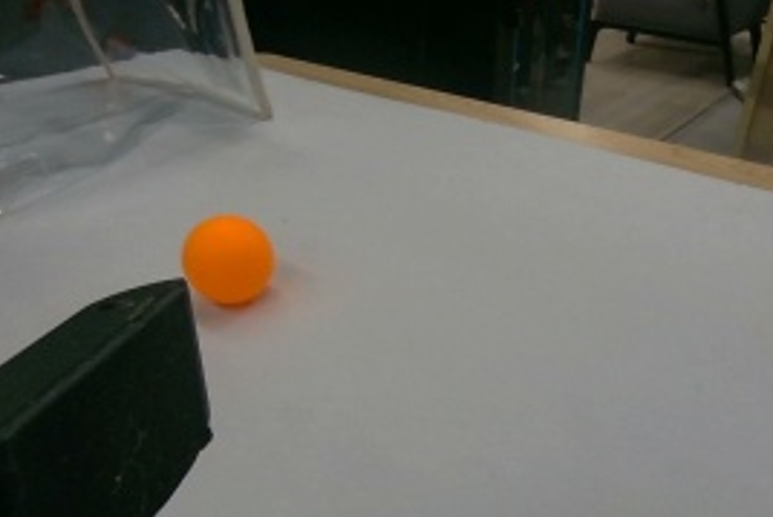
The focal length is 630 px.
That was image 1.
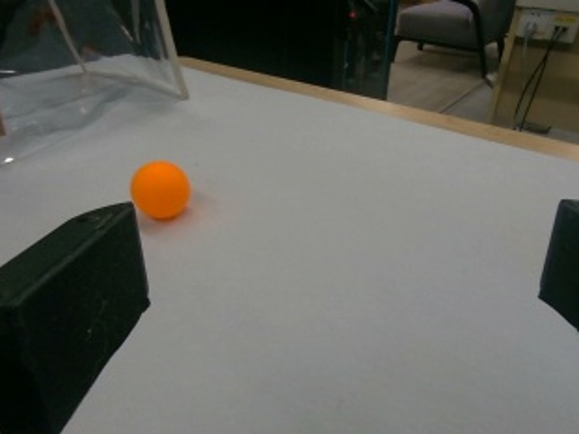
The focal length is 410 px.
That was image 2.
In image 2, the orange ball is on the left.
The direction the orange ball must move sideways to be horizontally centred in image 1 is right.
